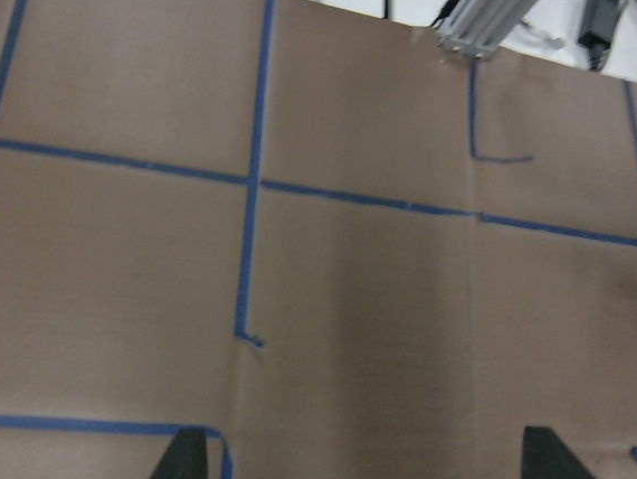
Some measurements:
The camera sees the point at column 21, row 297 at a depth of 43.7 cm.
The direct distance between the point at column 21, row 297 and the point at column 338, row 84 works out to 37.2 cm.
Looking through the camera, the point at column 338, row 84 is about 57.1 cm away.
